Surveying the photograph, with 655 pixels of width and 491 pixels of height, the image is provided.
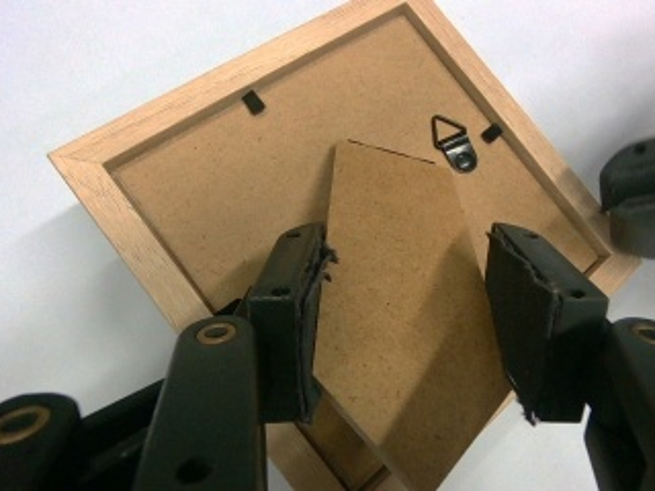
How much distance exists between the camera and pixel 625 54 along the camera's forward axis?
0.196 m

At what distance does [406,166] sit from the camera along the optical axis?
114 millimetres

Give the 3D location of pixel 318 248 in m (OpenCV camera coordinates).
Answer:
(-0.002, 0.001, 0.089)

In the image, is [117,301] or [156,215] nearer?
[156,215]

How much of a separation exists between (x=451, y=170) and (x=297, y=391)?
8.4 cm

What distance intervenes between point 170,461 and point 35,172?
154mm

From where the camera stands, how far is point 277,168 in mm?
114

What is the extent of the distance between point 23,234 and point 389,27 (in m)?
0.137

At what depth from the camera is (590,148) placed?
177 millimetres

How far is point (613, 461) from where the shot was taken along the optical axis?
0.195 feet

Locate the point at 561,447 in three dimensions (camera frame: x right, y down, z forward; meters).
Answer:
(0.075, 0.065, 0.135)

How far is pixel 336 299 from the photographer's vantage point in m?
0.086

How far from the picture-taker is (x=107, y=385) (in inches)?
5.51

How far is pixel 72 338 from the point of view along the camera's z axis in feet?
0.475

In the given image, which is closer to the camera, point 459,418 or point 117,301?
point 459,418

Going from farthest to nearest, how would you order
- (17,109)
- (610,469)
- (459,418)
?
(17,109) → (459,418) → (610,469)

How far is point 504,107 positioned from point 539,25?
9.8 centimetres

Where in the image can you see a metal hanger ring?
(455,138)
